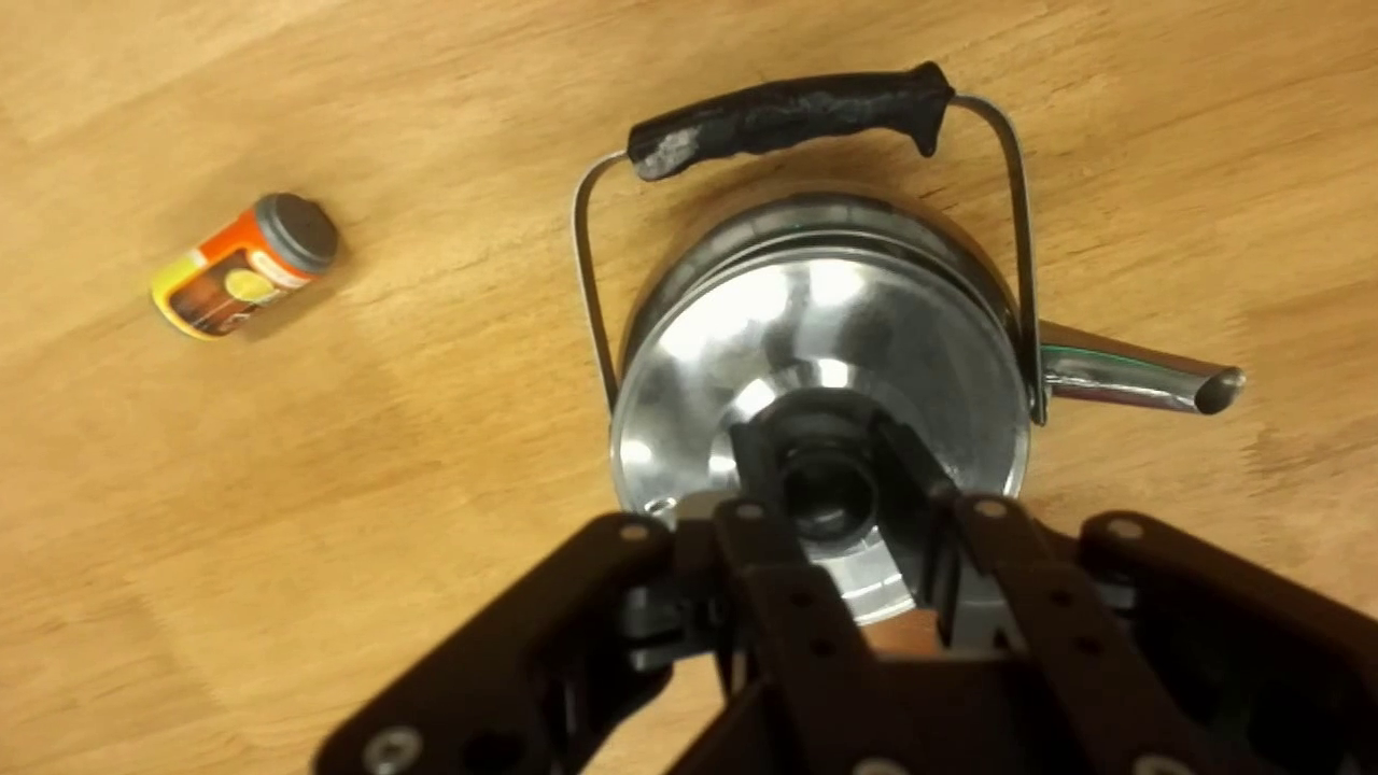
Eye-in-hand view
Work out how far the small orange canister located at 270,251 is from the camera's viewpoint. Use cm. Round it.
24 centimeters
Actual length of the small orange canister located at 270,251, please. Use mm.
59 millimeters
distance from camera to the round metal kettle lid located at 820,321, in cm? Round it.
17 centimeters
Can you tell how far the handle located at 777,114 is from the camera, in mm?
182 millimeters
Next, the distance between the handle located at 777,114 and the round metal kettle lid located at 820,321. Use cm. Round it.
5 centimeters
